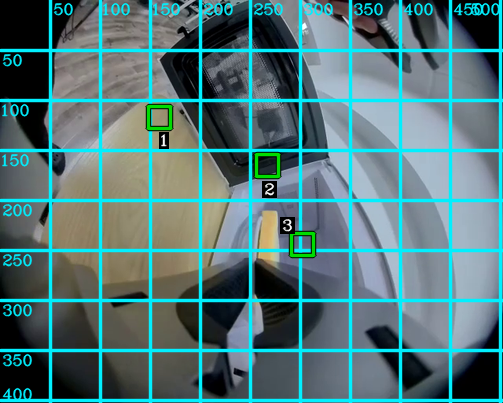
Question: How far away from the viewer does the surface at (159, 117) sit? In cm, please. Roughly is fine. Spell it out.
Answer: fifteen centimetres

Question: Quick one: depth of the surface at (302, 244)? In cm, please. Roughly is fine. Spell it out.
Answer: forty centimetres

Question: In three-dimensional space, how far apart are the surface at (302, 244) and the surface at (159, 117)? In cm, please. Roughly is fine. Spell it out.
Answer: fifty-three centimetres

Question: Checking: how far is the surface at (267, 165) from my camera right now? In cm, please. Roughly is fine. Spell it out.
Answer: twenty-five centimetres

